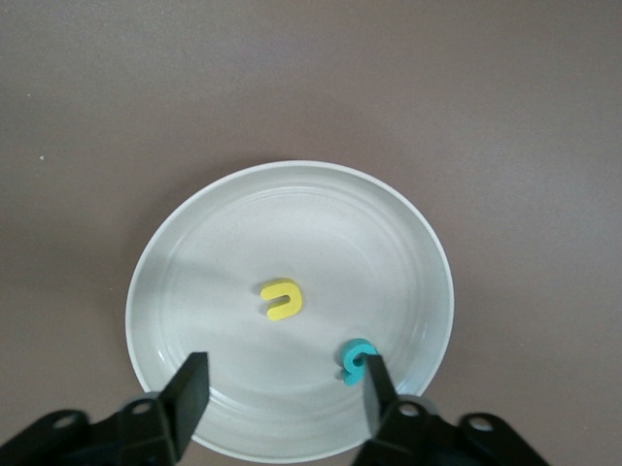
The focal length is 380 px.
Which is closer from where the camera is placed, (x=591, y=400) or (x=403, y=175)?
(x=403, y=175)

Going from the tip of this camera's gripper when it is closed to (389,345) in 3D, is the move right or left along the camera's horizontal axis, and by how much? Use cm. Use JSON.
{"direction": "right", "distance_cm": 6.3}

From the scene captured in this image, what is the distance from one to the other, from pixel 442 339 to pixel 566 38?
0.682ft

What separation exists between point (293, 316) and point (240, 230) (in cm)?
6.7

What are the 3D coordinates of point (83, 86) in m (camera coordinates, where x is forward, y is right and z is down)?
(0.205, -0.127, -0.082)

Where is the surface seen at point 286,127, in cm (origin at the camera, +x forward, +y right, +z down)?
(22.5, -1.6, -6.4)

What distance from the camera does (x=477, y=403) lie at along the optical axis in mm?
291

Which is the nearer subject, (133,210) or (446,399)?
(133,210)

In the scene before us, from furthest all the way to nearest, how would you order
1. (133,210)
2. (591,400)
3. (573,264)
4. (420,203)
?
1. (591,400)
2. (573,264)
3. (420,203)
4. (133,210)

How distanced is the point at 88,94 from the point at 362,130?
0.517ft

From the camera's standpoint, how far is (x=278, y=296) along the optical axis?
23.9 centimetres

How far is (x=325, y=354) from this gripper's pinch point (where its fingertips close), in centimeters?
9.8

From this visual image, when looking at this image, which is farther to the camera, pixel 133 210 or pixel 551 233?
pixel 551 233

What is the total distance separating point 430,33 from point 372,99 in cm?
5.2

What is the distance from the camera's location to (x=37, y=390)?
24.1 cm

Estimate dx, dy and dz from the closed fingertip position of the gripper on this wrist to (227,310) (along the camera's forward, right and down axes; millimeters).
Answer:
(76, -44, -11)

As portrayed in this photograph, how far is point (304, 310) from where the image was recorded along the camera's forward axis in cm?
24.8

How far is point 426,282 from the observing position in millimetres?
243

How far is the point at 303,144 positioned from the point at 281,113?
0.022 m

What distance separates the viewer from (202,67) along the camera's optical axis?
21.1cm

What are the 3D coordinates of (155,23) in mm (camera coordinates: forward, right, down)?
(203, -87, -115)

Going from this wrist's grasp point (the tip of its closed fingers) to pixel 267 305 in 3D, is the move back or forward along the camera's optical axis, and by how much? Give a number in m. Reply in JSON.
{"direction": "forward", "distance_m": 0.080}

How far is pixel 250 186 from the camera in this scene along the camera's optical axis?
215 millimetres

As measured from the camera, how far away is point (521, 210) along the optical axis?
0.850 feet

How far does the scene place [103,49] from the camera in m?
0.203

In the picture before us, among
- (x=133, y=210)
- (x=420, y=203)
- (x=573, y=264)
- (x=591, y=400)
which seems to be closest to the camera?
(x=133, y=210)

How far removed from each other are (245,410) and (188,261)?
112mm
